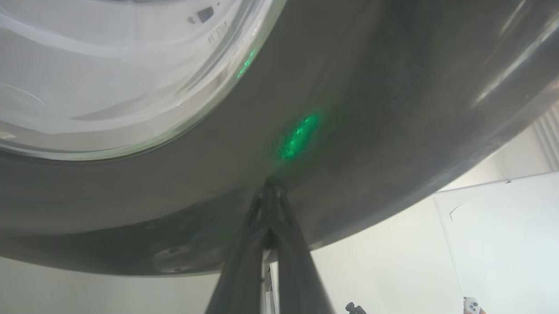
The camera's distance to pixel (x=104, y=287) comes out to 47.8cm.
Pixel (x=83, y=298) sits 43.8cm from the camera.
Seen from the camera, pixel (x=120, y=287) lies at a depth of 50.2cm.
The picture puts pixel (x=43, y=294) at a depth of 37.6cm.
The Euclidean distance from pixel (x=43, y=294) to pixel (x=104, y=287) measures 12.0cm.
